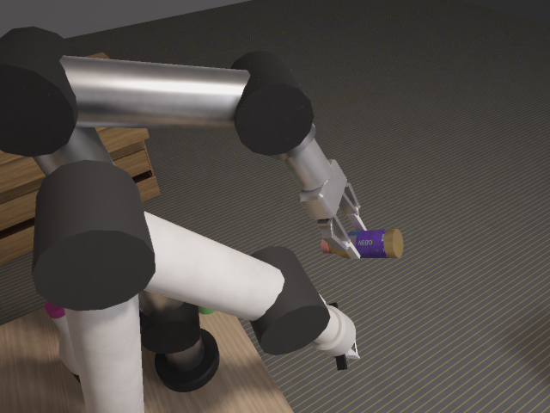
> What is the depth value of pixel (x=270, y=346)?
46.4 centimetres
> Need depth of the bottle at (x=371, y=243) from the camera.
67.5 centimetres
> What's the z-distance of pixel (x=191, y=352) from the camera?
76.5 centimetres
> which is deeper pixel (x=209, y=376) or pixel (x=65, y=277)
Pixel (x=209, y=376)
